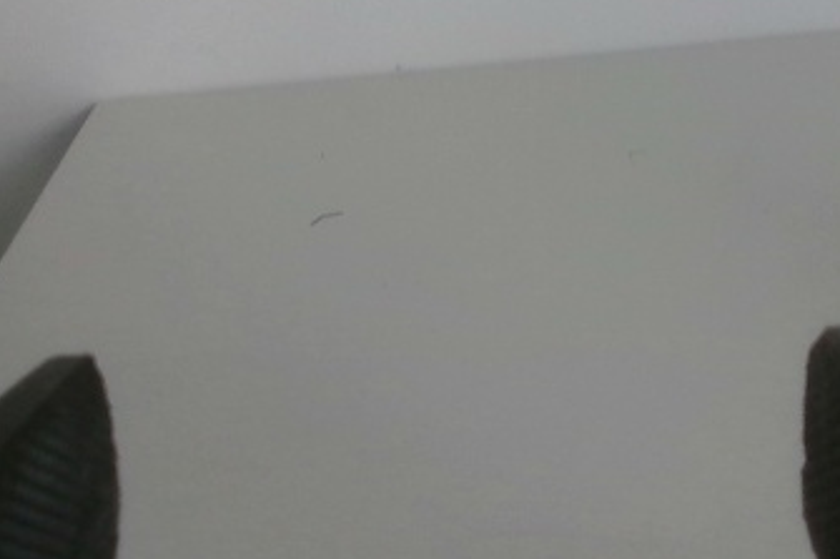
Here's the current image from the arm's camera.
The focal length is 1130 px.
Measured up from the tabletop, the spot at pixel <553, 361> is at zero centimetres.
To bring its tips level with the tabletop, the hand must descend eighteen centimetres.
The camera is twenty-six centimetres above the tabletop.
